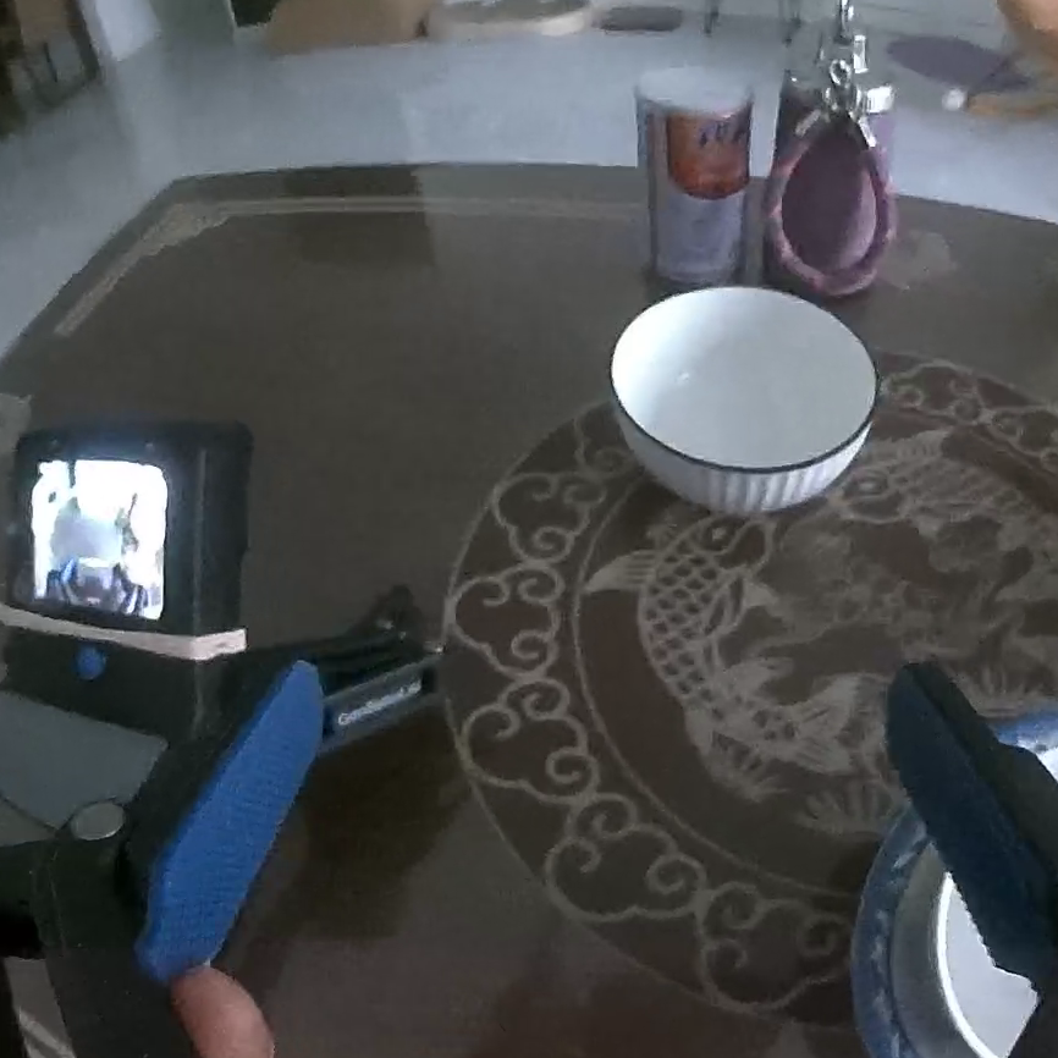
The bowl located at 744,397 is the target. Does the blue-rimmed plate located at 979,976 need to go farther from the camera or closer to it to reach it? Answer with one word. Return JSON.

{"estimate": "farther"}

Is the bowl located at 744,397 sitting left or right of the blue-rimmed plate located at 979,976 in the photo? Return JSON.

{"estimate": "left"}

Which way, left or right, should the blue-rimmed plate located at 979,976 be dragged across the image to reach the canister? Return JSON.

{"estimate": "left"}

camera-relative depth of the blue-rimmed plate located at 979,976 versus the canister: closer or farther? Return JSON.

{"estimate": "closer"}

